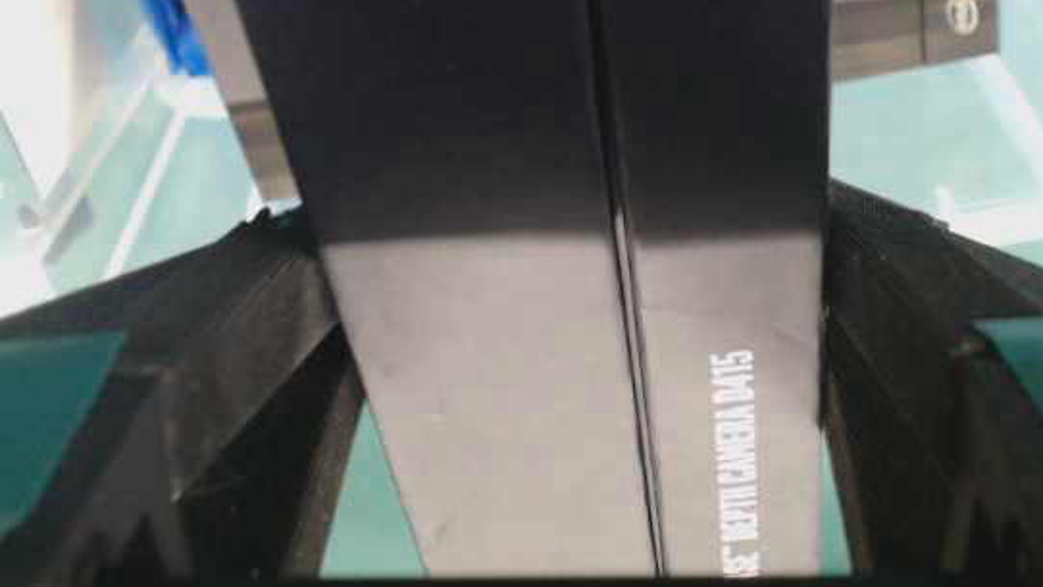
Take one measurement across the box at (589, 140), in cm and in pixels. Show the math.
Real size ~ 5.2 cm
Endpoints: (283, 140), (828, 140)
Apparent size = 828 - 283 = 545 px
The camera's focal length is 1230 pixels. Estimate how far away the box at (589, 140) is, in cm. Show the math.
Depth = focal length * real size / apparent size = 1230 * 5.2 / 545 = 11.7 cm
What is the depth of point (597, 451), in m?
0.14
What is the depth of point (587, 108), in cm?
11.4
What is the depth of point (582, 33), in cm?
10.9
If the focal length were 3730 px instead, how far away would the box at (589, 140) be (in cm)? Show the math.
Depth = focal length * real size / apparent size = 3730 * 5.2 / 545 = 35.6 cm
